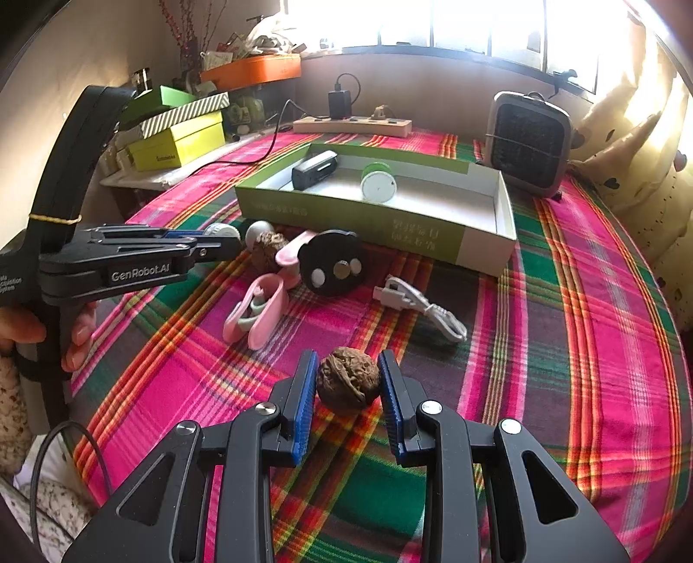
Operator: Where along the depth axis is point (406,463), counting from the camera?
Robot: 6.5 cm
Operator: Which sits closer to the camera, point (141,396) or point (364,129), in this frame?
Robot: point (141,396)
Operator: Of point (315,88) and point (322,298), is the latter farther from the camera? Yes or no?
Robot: no
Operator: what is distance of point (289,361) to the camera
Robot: 14.2 cm
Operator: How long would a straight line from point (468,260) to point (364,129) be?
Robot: 42.0 cm
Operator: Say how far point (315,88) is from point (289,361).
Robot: 77.0 cm
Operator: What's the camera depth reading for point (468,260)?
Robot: 17.7 cm
